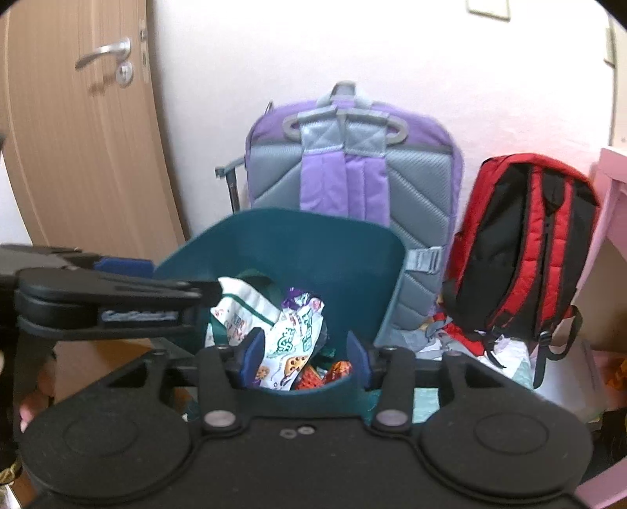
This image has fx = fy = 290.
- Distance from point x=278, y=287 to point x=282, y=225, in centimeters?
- 9.1 centimeters
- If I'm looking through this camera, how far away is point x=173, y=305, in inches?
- 4.8 inches
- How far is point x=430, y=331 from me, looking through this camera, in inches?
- 19.1 inches
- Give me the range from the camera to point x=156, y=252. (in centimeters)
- 71.2 centimeters
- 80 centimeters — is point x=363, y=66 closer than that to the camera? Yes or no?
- yes
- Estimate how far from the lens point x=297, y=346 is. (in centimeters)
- 34.4 centimeters
